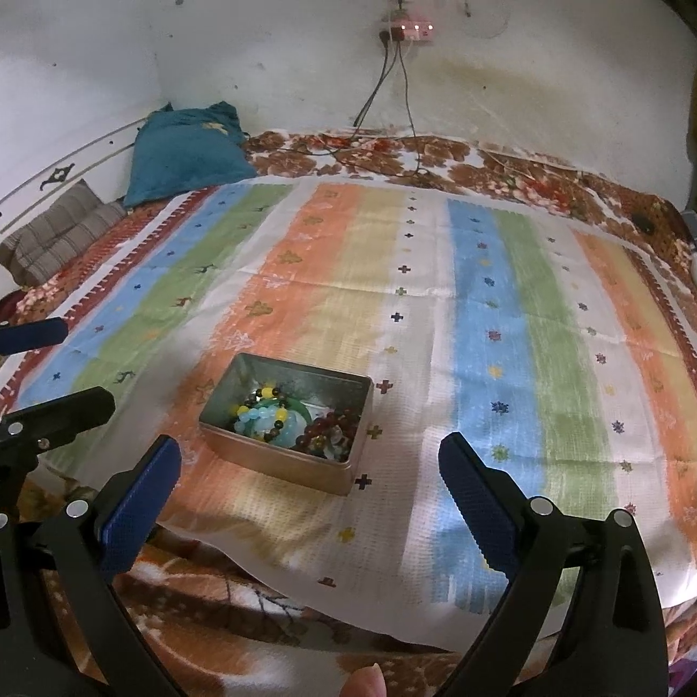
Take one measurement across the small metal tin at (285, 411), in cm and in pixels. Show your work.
True size ≈ 10.9 cm
Endpoints: (273, 475), (295, 363)
Size in pixels = √((295 - 273)² + (475 - 363)²) = 114 px
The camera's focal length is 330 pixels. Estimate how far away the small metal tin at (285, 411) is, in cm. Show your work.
Distance from the camera = focal length × true size / size in pixels = 330 × 10.9 / 114 = 31.6 cm
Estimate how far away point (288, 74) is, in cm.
83.6
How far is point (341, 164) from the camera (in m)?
0.827
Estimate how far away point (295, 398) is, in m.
0.353
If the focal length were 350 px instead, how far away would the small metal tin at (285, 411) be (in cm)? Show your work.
Distance from the camera = focal length × true size / size in pixels = 350 × 10.9 / 114 = 33.5 cm
